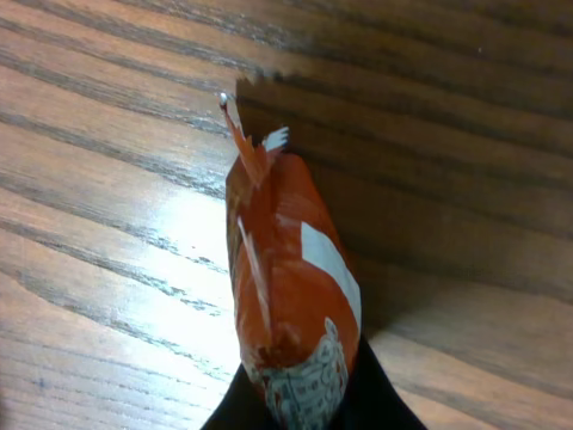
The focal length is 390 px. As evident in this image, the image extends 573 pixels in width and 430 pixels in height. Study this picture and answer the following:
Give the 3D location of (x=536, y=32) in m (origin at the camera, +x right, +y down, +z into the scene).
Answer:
(0.045, -0.033, 0.067)

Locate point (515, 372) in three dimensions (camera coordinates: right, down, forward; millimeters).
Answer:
(56, 38, 92)

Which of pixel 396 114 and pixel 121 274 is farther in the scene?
pixel 121 274

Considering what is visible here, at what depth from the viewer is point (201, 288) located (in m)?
0.10

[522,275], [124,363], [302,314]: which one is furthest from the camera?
[124,363]

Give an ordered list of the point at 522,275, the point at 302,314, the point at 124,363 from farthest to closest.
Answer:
the point at 124,363, the point at 522,275, the point at 302,314

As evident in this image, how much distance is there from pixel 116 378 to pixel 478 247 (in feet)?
0.33

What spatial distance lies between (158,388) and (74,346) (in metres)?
0.03

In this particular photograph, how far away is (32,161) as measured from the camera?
89mm

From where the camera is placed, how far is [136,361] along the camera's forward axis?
0.352 feet

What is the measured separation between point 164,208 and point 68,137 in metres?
0.03

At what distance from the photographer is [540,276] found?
8.3 cm

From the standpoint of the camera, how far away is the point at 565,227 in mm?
79

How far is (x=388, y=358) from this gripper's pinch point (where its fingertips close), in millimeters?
23

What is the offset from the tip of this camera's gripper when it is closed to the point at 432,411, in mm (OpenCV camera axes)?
(36, 17, 5)

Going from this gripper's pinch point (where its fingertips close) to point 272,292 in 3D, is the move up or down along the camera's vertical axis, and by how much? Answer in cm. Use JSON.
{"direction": "up", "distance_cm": 2.2}

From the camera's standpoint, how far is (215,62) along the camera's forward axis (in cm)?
7.6

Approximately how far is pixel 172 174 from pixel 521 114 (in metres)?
0.07

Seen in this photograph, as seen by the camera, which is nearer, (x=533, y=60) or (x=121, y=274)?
(x=533, y=60)

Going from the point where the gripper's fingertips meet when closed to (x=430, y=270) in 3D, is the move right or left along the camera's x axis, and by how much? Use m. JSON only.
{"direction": "right", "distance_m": 0.030}

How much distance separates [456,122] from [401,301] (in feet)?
0.14

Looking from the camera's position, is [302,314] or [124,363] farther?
[124,363]

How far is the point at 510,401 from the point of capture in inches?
3.77

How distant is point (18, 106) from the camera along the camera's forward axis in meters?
0.09

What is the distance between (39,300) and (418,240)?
0.10 metres

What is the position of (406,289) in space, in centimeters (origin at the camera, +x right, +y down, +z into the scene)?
(2.8, 1.7, 8.9)

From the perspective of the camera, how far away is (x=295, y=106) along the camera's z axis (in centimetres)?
7.8
